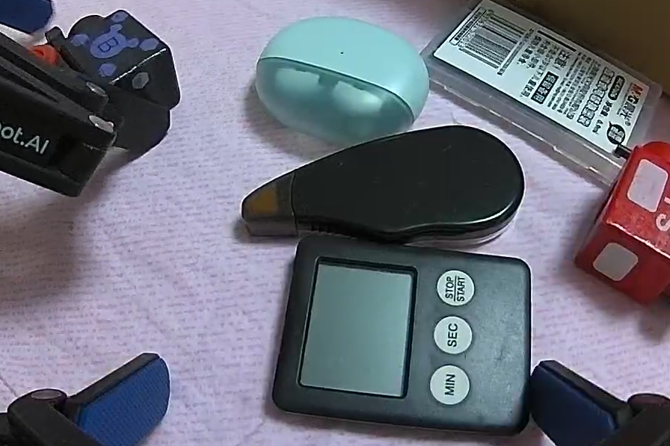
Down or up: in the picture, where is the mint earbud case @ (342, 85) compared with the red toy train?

up

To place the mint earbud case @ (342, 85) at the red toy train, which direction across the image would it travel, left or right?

right

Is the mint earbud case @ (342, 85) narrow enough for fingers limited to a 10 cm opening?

yes

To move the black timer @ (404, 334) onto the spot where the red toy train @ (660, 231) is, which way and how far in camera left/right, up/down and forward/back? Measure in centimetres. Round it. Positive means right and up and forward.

[7, 3, -1]

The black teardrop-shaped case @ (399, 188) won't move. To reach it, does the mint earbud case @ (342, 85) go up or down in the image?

down

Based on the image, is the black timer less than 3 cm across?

no

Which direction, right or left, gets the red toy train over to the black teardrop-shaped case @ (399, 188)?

left

